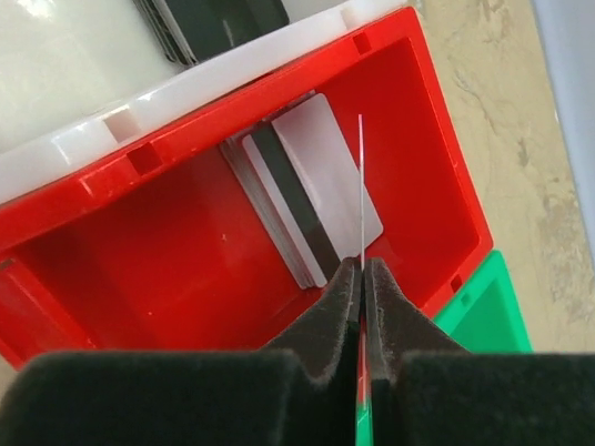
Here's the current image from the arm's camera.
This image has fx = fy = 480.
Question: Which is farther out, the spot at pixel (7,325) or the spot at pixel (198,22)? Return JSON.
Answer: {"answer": "spot at pixel (198,22)"}

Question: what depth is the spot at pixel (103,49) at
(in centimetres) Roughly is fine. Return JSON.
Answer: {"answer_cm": 20}

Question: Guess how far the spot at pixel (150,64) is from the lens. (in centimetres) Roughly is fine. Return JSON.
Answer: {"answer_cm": 21}

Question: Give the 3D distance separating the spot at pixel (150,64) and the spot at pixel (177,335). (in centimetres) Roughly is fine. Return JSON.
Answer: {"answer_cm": 12}

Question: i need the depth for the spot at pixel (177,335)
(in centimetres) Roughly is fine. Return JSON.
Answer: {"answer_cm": 22}

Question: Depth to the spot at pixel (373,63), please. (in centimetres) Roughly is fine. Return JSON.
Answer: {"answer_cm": 21}

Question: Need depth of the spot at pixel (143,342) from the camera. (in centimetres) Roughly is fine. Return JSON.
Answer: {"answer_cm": 22}

